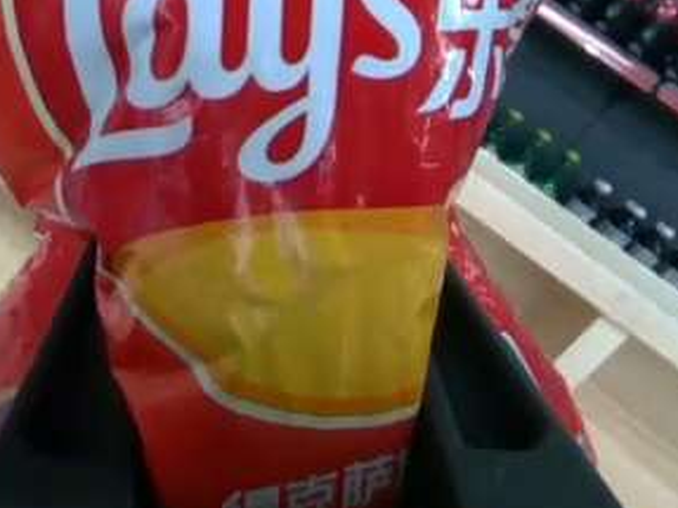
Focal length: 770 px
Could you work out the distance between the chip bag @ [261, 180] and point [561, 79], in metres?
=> 2.28 m
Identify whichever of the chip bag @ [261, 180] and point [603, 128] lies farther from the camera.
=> Point [603, 128]
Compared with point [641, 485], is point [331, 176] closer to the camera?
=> Yes
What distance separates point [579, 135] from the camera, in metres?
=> 2.22 m
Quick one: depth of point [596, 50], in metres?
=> 2.13 m
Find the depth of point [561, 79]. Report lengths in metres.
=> 2.22 m
